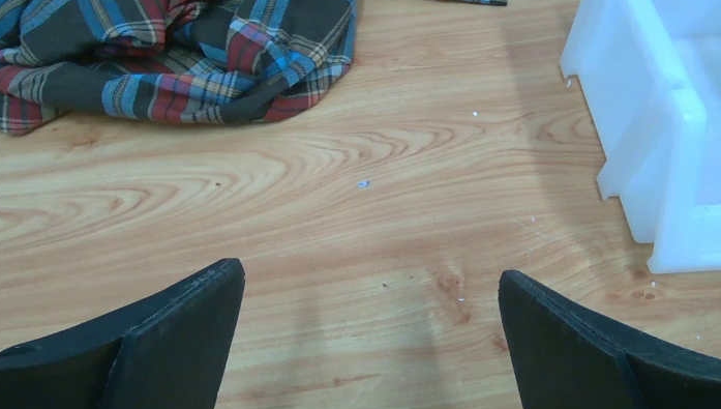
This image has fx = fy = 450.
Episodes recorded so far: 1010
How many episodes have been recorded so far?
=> 1010 episodes
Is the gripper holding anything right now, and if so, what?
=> Nothing, it's empty
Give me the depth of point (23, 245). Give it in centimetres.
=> 25.8
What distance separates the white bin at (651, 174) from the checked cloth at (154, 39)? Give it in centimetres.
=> 28.2
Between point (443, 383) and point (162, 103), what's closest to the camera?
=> point (443, 383)
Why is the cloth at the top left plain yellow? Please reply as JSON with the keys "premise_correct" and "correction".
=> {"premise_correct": false, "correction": "The cloth is not plain yellow; it has a plaid pattern in dark, blue and red tones."}
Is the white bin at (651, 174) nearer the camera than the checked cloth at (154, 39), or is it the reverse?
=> white bin
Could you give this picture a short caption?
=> Gripper above a wood-grain tabletop
